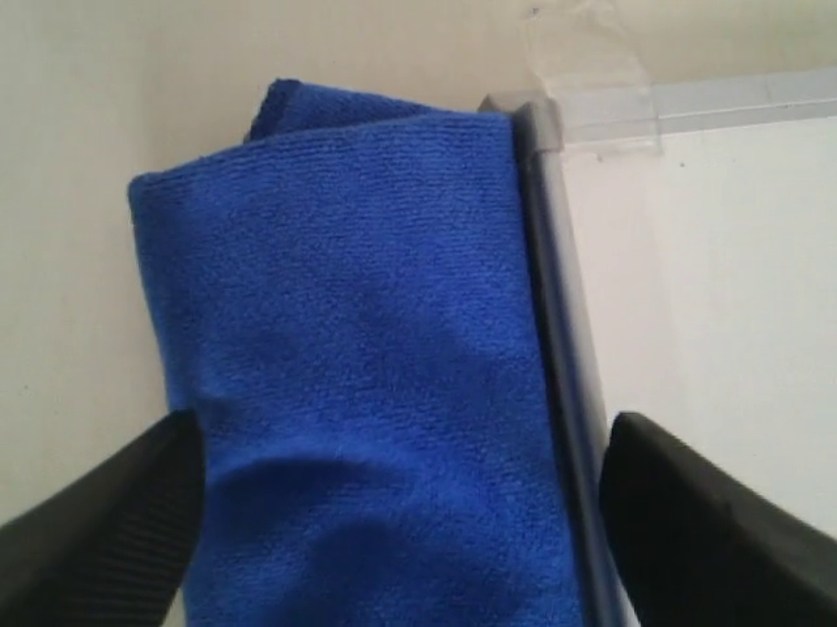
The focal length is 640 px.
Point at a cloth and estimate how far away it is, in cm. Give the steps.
Position in the image: (355, 391)
Edge pixels: (168, 390), (538, 339)
Apparent span = √((538 − 168)² + (390 − 339)²) = 373 px
Real span ≈ 7.2 cm
Depth = focal length × real span / apparent span = 640 × 7.2 / 373 = 12.4 cm
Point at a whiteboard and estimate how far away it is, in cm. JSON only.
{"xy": [706, 286], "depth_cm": 16.2}
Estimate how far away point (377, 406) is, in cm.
11.6
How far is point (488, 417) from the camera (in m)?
0.12
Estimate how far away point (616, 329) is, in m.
0.16
